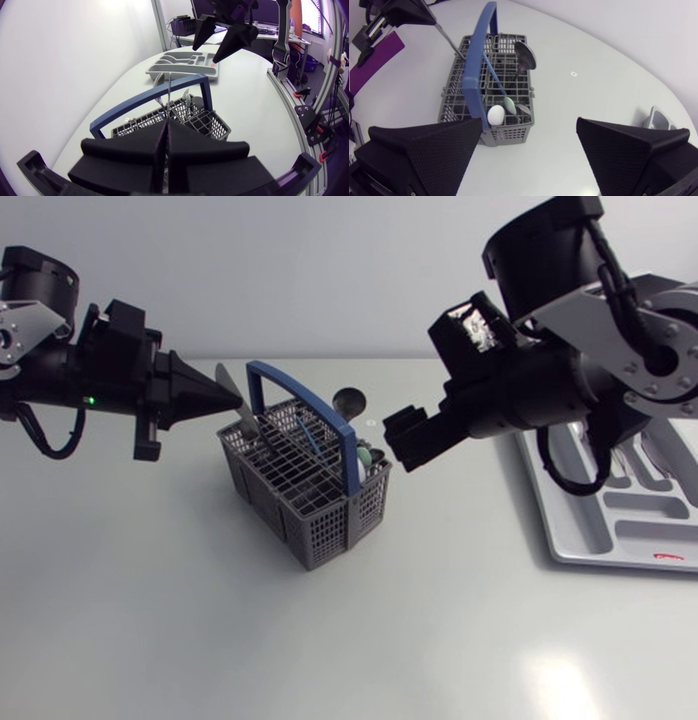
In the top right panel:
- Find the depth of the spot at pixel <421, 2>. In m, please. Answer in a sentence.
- From where the picture was taken, the spot at pixel <421, 2> is about 0.150 meters away.
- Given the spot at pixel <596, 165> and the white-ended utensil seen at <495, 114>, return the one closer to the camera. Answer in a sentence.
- The nearer to the camera, of the spot at pixel <596, 165> and the white-ended utensil seen at <495, 114>, is the spot at pixel <596, 165>.
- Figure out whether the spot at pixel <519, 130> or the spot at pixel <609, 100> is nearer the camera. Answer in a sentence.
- Of the spot at pixel <609, 100> and the spot at pixel <519, 130>, the one in front from the camera's view is the spot at pixel <519, 130>.
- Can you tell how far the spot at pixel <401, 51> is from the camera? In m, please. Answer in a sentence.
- From where the picture was taken, the spot at pixel <401, 51> is about 0.447 meters away.
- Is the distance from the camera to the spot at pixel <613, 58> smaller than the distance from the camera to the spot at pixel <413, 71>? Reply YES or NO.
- NO.
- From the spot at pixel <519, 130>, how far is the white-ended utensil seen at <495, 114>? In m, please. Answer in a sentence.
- The segment joining the spot at pixel <519, 130> and the white-ended utensil seen at <495, 114> has a length of 0.059 meters.
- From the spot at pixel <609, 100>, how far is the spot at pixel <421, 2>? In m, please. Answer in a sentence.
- The estimated distance from the spot at pixel <421, 2> to the spot at pixel <609, 100> is 0.488 meters.
